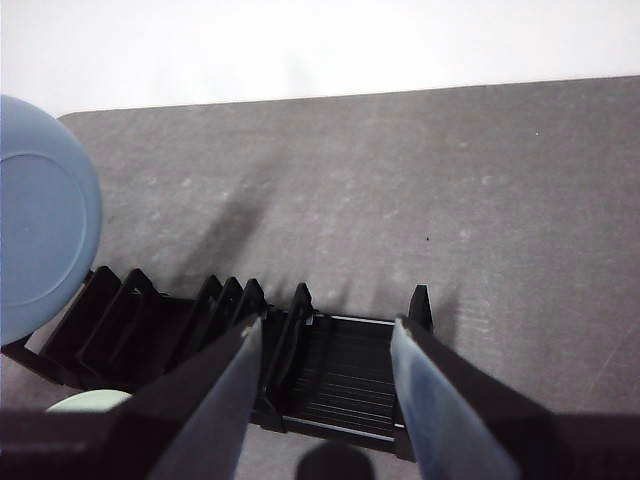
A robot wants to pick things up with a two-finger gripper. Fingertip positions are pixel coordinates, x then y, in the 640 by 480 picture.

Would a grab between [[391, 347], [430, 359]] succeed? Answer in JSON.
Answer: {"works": false, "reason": "misses"}

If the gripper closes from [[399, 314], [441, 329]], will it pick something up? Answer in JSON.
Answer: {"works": true}

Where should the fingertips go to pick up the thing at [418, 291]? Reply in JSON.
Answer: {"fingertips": [[402, 313], [440, 321]]}

